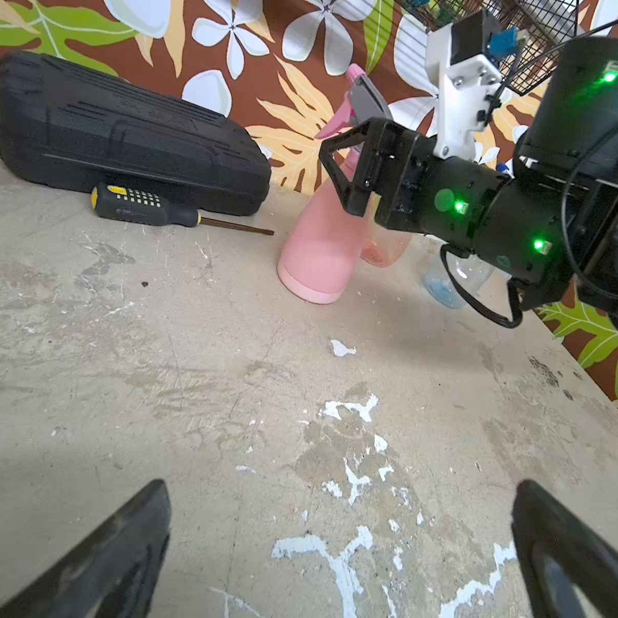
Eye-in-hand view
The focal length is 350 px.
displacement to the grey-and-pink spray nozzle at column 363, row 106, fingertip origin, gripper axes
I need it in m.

0.018m to the right, 0.097m up and 0.273m forward.

